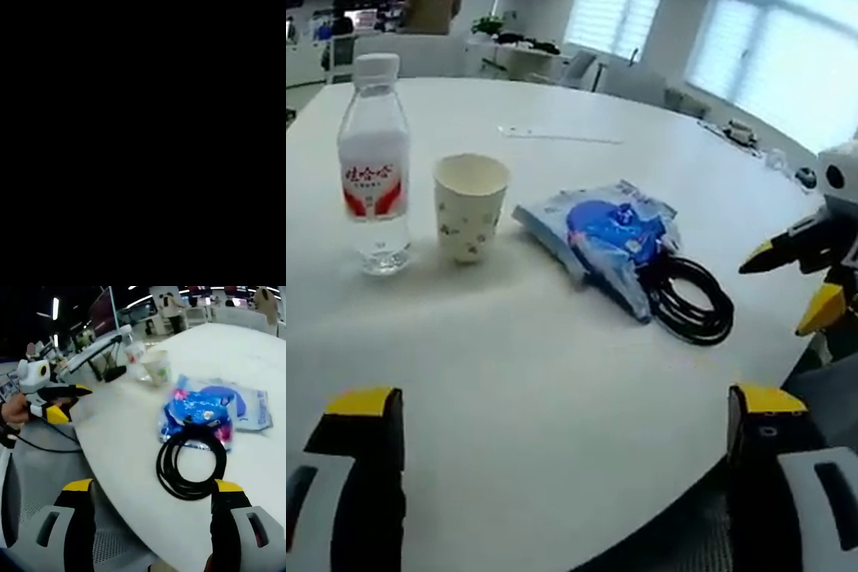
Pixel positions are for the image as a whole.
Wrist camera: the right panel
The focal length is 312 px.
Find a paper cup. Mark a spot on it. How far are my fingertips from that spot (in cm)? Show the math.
Where the fingertips would meet: at (560, 376), depth ~ 12.4 cm
Paper cup: at (470, 206), depth ~ 22.3 cm
Forward = object depth - fingertip depth = 22.3 - 12.4 = 9.9 cm
Right of the fingertips ~ -6.9 cm
Down from the fingertips ~ -8.7 cm
Straight-line distance = sqrt(forward**2 + right**2 + down**2) = sqrt(9.9**2 + (-6.9)**2 + (-8.7)**2) = 14.9 cm
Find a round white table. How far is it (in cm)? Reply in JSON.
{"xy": [528, 347], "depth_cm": 22.2}
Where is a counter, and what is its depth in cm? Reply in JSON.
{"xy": [528, 377], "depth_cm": 20.2}
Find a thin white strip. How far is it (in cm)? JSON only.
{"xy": [561, 135], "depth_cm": 61.6}
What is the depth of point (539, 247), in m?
0.315
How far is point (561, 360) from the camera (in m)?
0.220
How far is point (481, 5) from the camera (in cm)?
406.6
